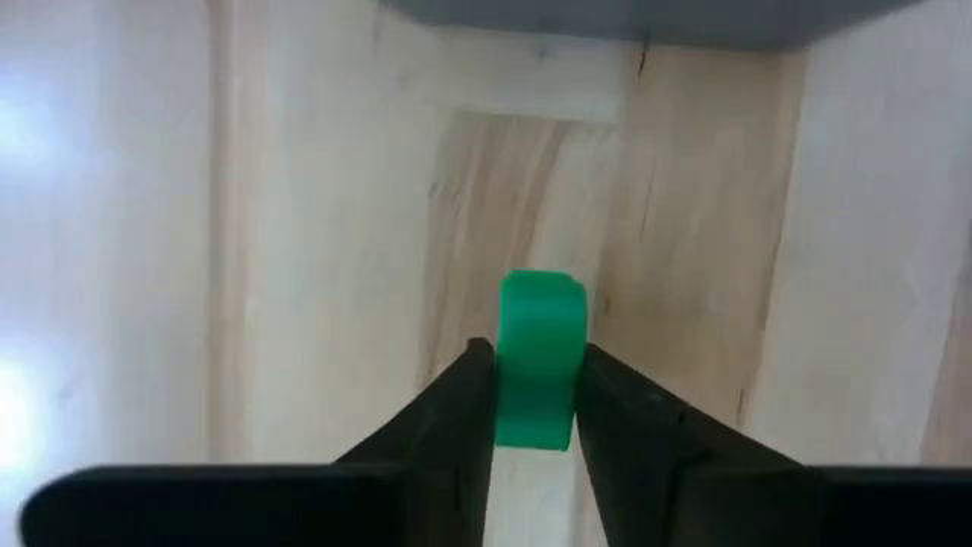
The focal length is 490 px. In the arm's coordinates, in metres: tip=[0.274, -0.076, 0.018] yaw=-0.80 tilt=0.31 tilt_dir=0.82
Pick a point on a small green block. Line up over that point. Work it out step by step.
Small green block: pixel (541, 344)
Spot straight below the gripper: (535, 364)
Offset right in the picture ≈ 0.001 m
Offset up in the picture ≈ 0.006 m
Picture right, in the arm's axes = (cos(yaw), sin(yaw)) = (cos(-0.80), sin(-0.80)) = (0.697, -0.717)
Picture up, in the arm's axes = (-sin(yaw), cos(yaw)) = (0.717, 0.697)
Move = offset right * picture right + offset up * picture up = 0.001 * (0.697, -0.717) + 0.006 * (0.717, 0.697) = (0.005, 0.003) m
Target = tip + move = (0.274, -0.076) + (0.005, 0.003) = (0.279, -0.073) m
Length of the move = sqrt(0.005^2 + 0.003^2) = 0.006 m
Lined up to begin with (within 0.02 m)? 0.006 < 0.02, so yes
